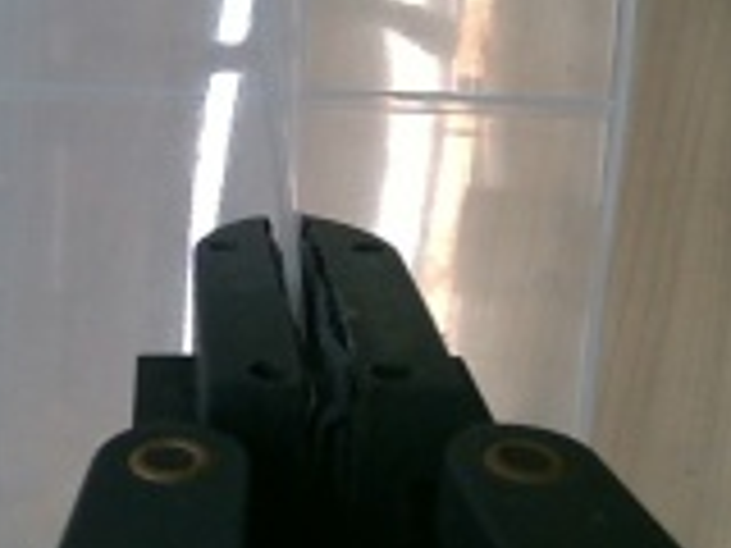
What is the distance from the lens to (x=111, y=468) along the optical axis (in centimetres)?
7.0

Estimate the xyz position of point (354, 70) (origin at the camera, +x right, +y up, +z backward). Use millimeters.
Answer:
(-4, 59, -288)

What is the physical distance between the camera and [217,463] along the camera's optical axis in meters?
0.072

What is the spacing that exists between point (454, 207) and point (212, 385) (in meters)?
0.210

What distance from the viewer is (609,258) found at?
278 millimetres

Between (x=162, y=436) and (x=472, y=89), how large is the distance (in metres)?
0.221

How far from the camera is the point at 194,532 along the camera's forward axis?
0.065 m

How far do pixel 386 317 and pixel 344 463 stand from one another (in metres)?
0.017

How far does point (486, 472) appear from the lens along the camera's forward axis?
2.88 inches

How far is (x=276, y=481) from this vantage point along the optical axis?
8.2 cm

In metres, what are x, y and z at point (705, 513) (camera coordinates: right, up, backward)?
(0.086, -0.062, -0.280)

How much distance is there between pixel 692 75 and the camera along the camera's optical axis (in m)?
0.268

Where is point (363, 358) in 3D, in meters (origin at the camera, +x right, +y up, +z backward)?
(-0.001, -0.007, -0.085)

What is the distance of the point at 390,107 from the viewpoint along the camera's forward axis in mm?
287

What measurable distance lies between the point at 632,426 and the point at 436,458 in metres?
0.212

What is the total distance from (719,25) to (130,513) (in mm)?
237

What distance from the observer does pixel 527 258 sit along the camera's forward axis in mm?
284

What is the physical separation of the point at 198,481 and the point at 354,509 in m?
0.016
